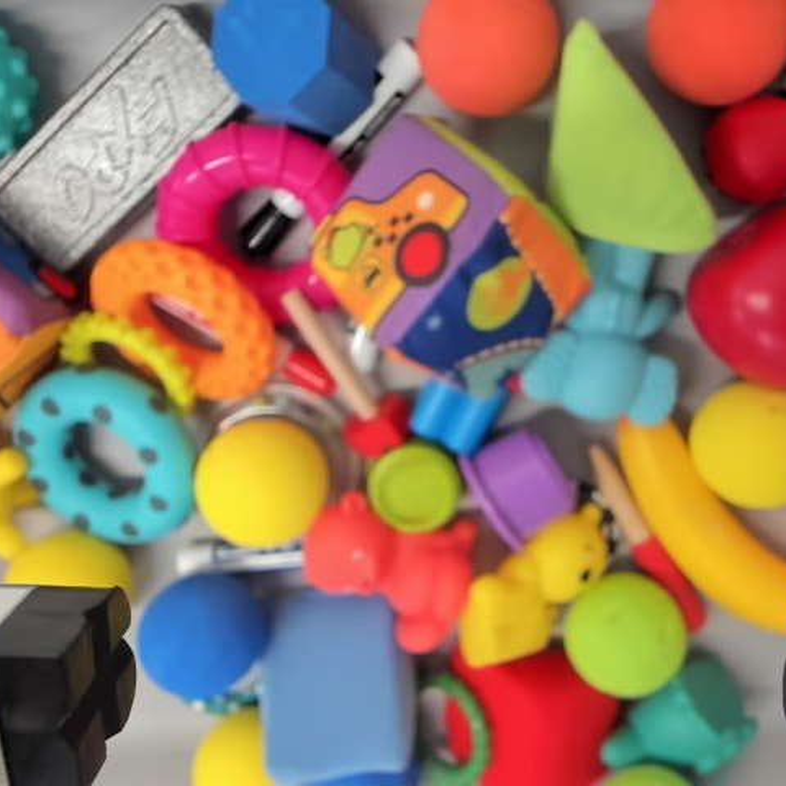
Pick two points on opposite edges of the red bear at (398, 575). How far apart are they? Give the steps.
Real span: about 8.1 cm
Edge pixels: (304, 550), (466, 593)
Span in the image = sqrt((466 - 304)^2 + (593 - 550)^2) = 168 px
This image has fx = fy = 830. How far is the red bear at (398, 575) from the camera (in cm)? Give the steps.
Distance from the camera = focal length * real span / span in the image = 830 * 8.1 / 168 = 40.0 cm
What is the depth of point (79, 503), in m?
0.421
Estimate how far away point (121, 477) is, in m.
0.441
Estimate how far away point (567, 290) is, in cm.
35.2
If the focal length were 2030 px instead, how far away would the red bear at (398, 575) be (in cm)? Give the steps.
Distance from the camera = focal length * real span / span in the image = 2030 * 8.1 / 168 = 97.9 cm
